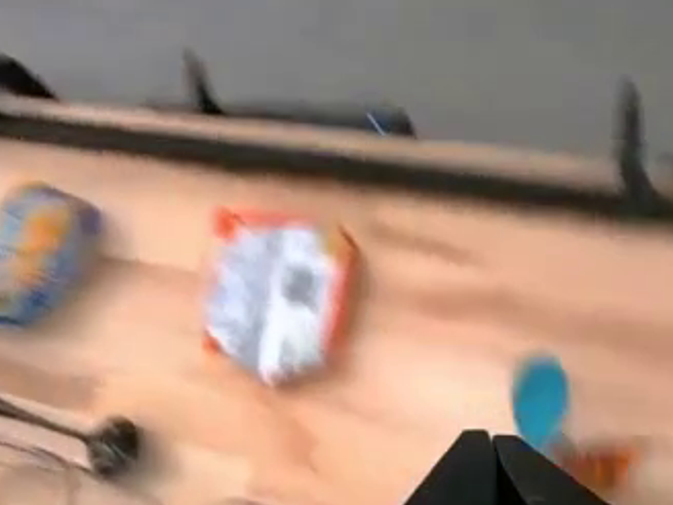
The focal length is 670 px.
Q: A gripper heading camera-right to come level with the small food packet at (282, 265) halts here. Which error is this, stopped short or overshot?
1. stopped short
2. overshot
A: 2. overshot
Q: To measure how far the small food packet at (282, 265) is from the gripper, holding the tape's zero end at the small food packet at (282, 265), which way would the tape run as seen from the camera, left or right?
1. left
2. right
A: 2. right
